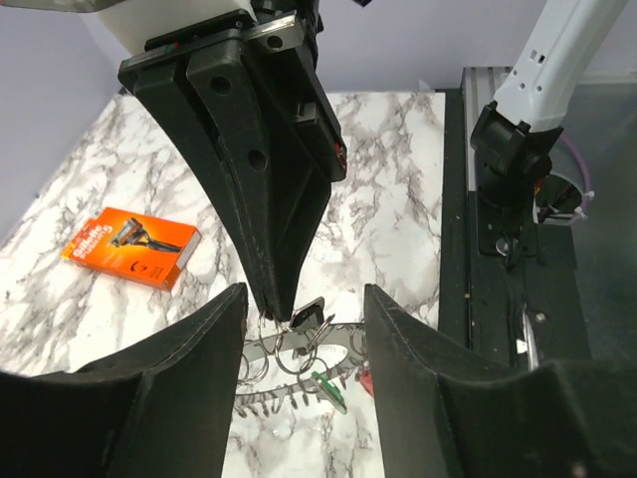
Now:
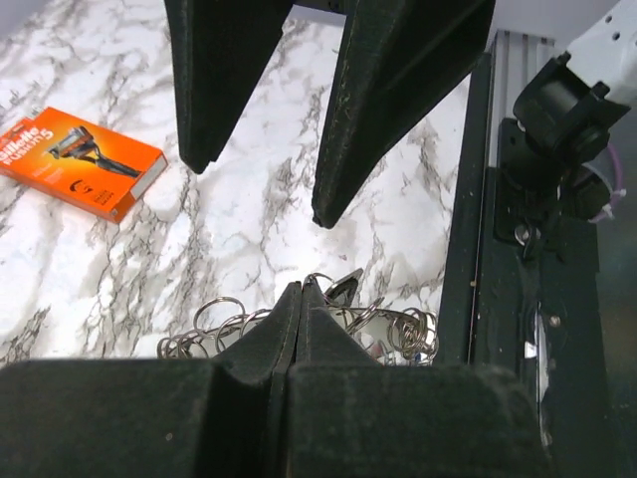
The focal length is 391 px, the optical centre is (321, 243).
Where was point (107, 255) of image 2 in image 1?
[165, 317]
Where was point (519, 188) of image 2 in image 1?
[496, 206]
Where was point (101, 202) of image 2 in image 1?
[155, 276]
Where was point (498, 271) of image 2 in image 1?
[486, 281]
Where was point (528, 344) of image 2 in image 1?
[519, 341]
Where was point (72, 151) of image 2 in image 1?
[128, 239]
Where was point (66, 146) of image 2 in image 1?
[123, 236]
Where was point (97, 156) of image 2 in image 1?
[147, 240]
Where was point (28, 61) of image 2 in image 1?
[86, 172]
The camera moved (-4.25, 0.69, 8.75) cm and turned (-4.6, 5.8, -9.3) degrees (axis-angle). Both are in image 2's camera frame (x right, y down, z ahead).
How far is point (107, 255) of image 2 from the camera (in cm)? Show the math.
Same point in image 1: (165, 317)
Lens distortion: small
With the camera's turn undone = (165, 317) rotated by (4.6, -5.8, 9.3) degrees = (111, 257)
Shift in x = 111 - 107 = 4 px, too small to triangulate
Depth by eye ≈ 41.5 cm
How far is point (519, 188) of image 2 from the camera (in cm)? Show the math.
Same point in image 1: (496, 206)
Lens distortion: small
With the camera's turn undone = (496, 206) rotated by (4.6, -5.8, 9.3) degrees = (458, 201)
Shift in x = 458 - 519 = -61 px
Pixels from centre = 458 - 321 = 137 px
Depth = (focal length · move right - pixels from centre · move ahead) / shift = (391 · (-4.25) - 137 · 8.75) / (-61) = (-1661.75 - 1198.75) / (-61) = -2860.5 / (-61) = 46.9 cm
